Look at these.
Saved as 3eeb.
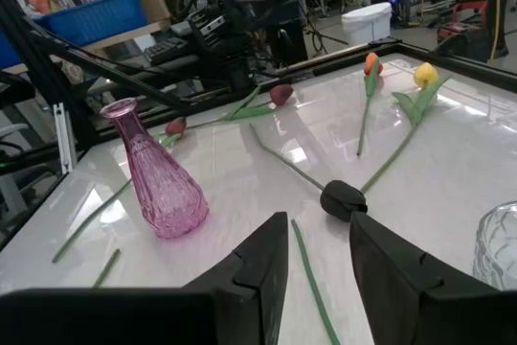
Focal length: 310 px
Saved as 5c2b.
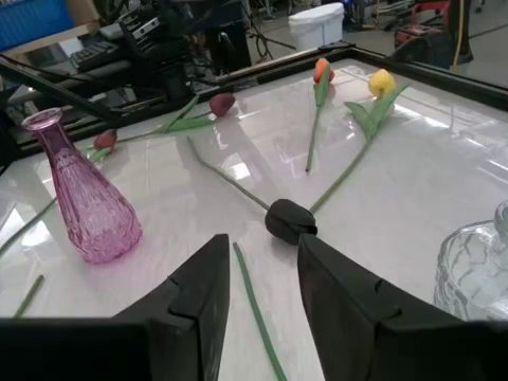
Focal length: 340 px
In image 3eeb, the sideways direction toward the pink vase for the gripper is left.
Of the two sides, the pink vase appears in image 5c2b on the left.
